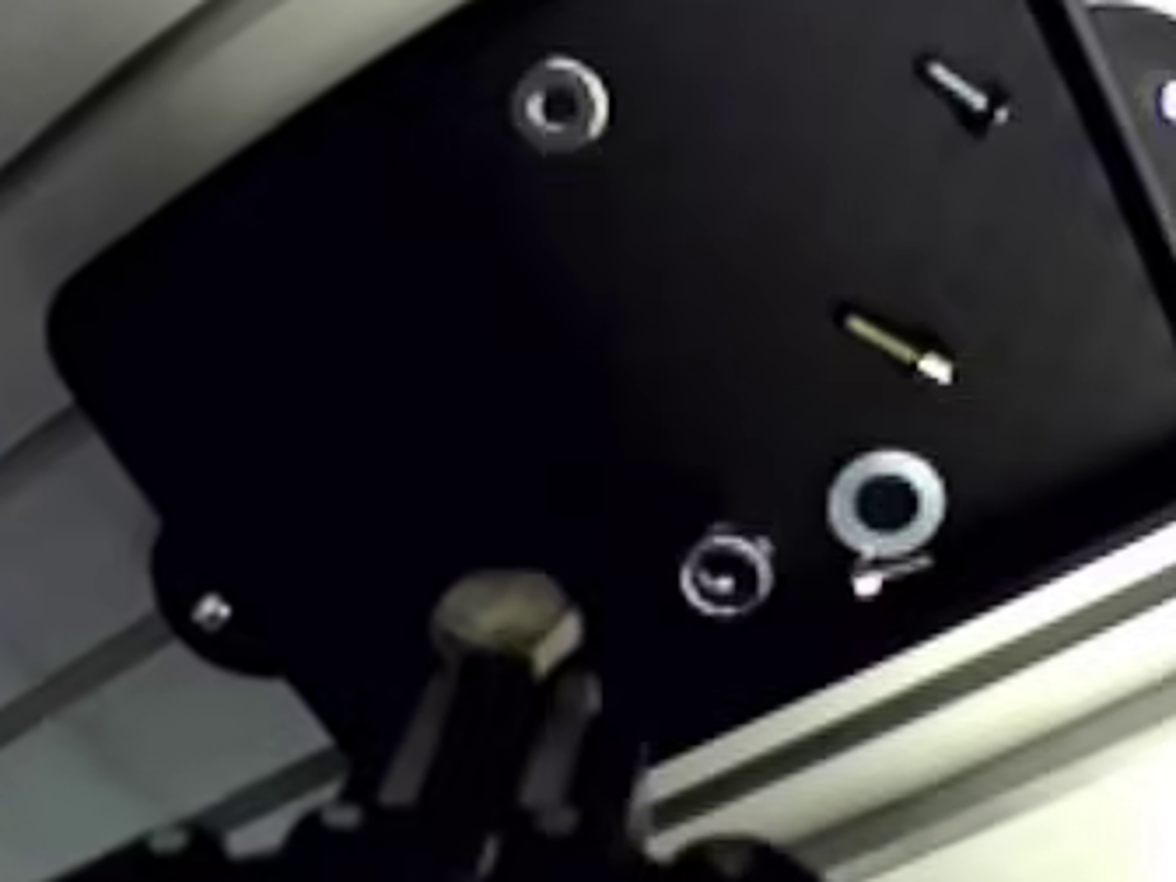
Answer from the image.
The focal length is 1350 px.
(1) How much is the width of the washer seen at x=904, y=470?
Solution: Roughly 2 centimeters.
(2) Depth of the black tray seen at x=456, y=351 from the viewer?
Solution: Roughly 25 centimeters.
